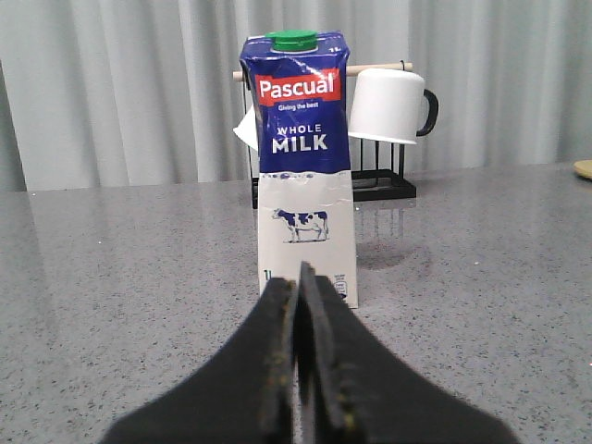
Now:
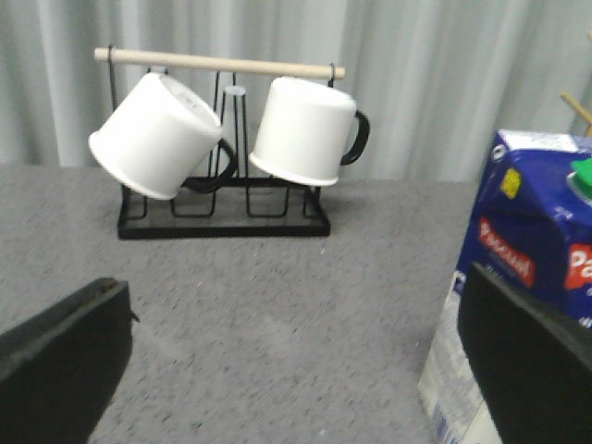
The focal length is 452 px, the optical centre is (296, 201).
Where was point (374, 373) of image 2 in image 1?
[466, 252]
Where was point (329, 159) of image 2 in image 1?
[407, 121]
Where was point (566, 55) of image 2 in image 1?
out of view
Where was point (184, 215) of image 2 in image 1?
hidden
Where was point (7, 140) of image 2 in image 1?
[162, 165]
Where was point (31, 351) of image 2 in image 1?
on the gripper
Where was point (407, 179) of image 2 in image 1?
[482, 166]
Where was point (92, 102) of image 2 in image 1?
[220, 130]
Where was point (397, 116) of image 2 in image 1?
[462, 110]
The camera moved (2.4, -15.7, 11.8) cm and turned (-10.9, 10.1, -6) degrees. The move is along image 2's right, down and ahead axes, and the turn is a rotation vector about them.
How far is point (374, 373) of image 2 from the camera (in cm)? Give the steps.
Same point in image 1: (466, 252)
Lens distortion: small
With the camera's turn undone = (466, 252) rotated by (10.9, -10.1, 6) degrees = (378, 178)
Disparity in y = 178 - 373 = -195 px
Pixels from centre = 178 - 201 = -23 px
Depth = (focal length × move down - pixels from centre × move ahead) / disparity = (452 × (-15.7) - (-23) × 11.8) / (-195) = (-7096.4 - (-271.4)) / (-195) = -6825 / (-195) = 35.0 cm
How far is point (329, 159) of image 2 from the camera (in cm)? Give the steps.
Same point in image 1: (407, 121)
Lens distortion: small
With the camera's turn undone = (407, 121) rotated by (10.9, -10.1, 6) degrees = (341, 40)
Disparity in y = 40 - 159 = -119 px
Pixels from centre = 40 - 201 = -161 px
Depth = (focal length × move down - pixels from centre × move ahead) / disparity = (452 × (-15.7) - (-161) × 11.8) / (-119) = (-7096.4 - (-1899.8)) / (-119) = -5196.6 / (-119) = 43.7 cm
